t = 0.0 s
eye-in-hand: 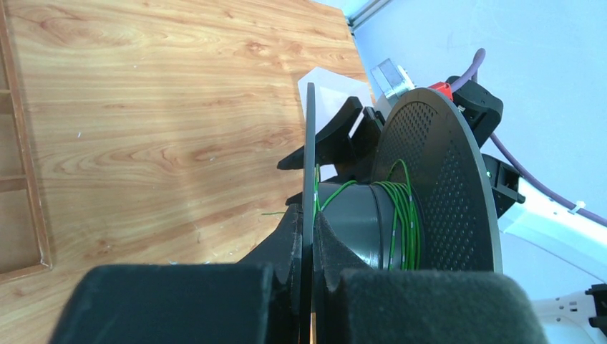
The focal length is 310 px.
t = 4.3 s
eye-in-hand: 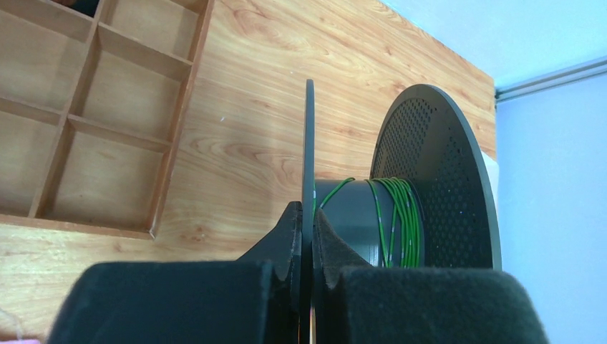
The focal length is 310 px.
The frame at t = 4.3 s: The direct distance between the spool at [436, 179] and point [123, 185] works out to 11.2 inches.
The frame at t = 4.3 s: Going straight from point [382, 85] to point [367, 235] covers 16.9 inches.
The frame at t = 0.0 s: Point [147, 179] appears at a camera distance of 15.6 inches.
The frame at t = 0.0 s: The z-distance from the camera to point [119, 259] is 13.9 inches.
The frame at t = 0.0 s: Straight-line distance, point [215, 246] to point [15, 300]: 8.1 inches.
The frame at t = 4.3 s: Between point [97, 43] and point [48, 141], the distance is 3.9 inches.
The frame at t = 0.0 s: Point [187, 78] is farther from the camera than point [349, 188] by 11.8 inches.
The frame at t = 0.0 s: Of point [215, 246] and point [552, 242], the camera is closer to point [552, 242].
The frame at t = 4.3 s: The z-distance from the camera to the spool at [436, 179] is 5.9 inches.
